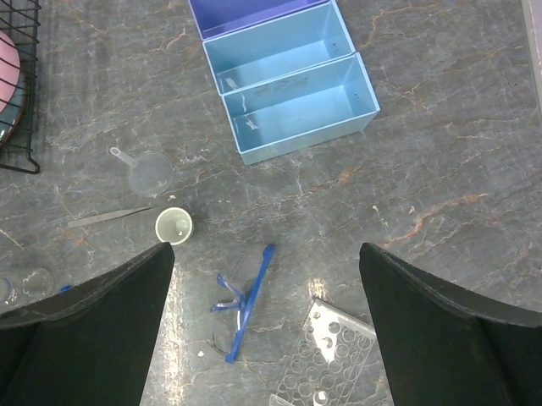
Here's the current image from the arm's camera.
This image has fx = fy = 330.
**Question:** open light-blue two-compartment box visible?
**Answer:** yep

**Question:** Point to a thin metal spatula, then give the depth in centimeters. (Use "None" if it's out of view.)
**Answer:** [110, 216], 44.0 cm

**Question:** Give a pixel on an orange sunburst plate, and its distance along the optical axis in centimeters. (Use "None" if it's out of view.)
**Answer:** None

